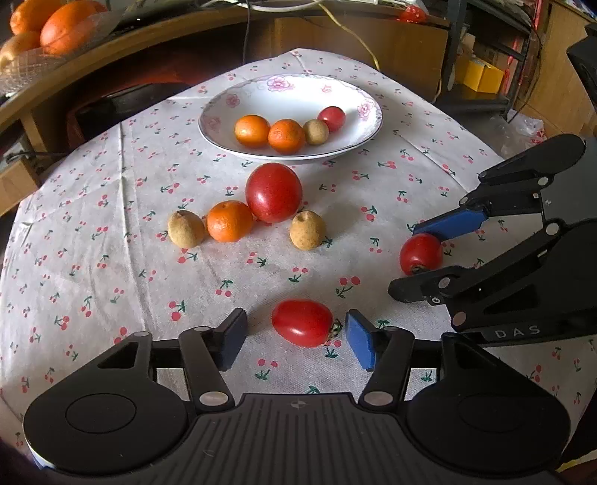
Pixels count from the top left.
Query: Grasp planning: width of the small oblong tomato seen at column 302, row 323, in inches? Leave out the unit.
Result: 1.3
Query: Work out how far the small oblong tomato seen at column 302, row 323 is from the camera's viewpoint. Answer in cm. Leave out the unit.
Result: 13.7
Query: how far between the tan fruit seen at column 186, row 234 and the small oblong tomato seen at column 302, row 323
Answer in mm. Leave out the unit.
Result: 101
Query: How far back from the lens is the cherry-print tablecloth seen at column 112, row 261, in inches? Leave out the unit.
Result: 7.4
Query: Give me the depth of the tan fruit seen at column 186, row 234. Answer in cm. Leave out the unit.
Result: 17.9
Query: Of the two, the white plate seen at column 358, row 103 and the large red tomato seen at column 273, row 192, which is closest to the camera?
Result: large red tomato
